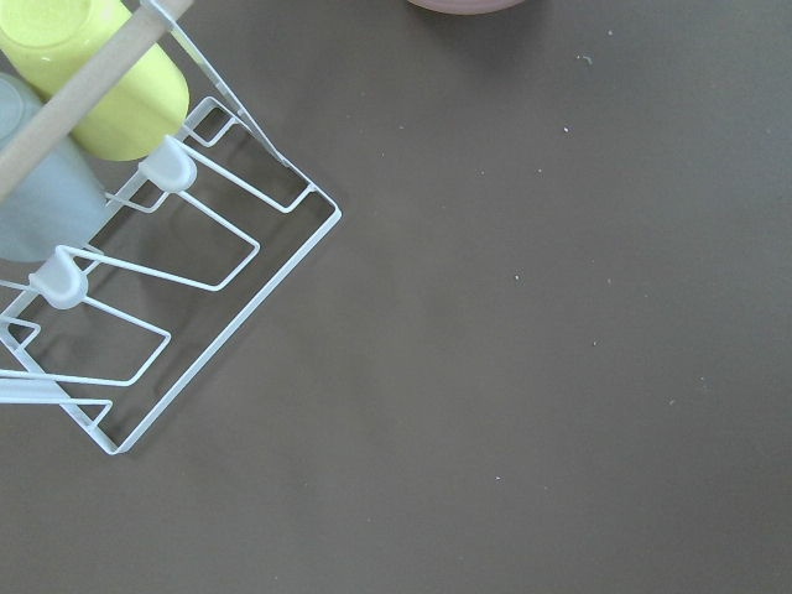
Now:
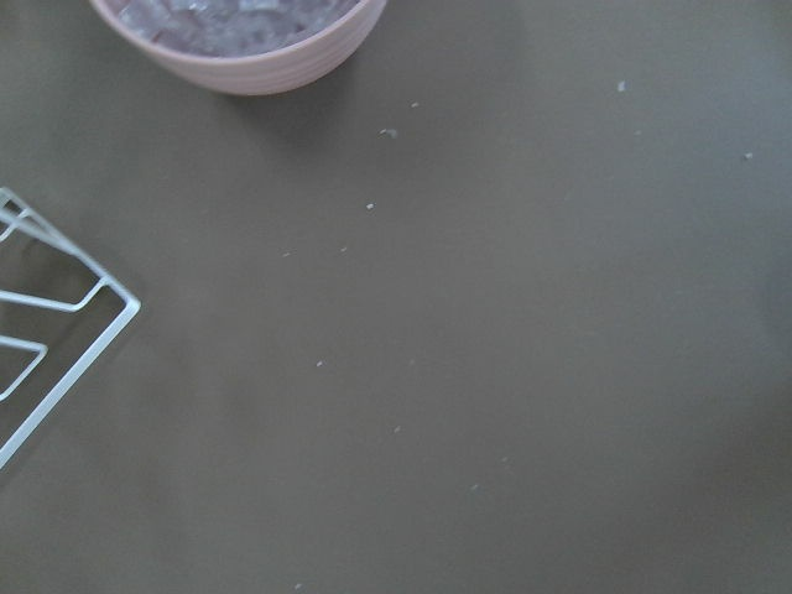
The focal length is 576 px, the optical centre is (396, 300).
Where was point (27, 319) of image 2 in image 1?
[238, 220]
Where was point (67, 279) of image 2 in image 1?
[275, 184]
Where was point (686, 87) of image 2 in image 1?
out of view
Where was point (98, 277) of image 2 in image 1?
[306, 183]
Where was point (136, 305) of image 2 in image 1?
[339, 212]
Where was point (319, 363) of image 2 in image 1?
[513, 275]
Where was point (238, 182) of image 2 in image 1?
[436, 100]
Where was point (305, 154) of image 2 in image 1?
[502, 75]
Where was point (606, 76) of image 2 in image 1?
out of view
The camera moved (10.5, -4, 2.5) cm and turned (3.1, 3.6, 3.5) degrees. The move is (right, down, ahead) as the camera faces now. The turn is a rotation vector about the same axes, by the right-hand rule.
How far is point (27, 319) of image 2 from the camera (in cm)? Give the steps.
Match in image 1: (238, 220)
Lens distortion: small
Without the rotation = (238, 220) rotated by (-3.1, -3.6, -3.5) degrees = (196, 261)
Parallax in x = 196 - 27 = 169 px
Pixels from centre = 196 - 396 = -200 px
Depth = (focal length * move right - pixels from centre * move ahead) / parallax = (576 * 10.5 - (-200) * 2.5) / 169 = (6048 - (-500)) / 169 = 6548 / 169 = 38.7 cm
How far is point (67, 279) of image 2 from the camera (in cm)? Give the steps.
Match in image 1: (275, 184)
Lens distortion: small
Without the rotation = (275, 184) rotated by (-3.1, -3.6, -3.5) degrees = (232, 223)
Parallax in x = 232 - 67 = 165 px
Pixels from centre = 232 - 396 = -164 px
Depth = (focal length * move right - pixels from centre * move ahead) / parallax = (576 * 10.5 - (-164) * 2.5) / 165 = (6048 - (-410)) / 165 = 6458 / 165 = 39.1 cm
